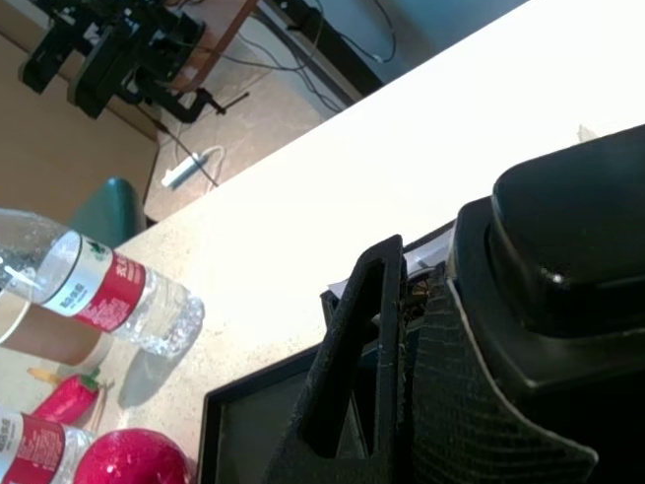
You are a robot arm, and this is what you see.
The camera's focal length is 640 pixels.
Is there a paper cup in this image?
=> yes
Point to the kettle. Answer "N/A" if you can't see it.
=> N/A
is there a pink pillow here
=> no
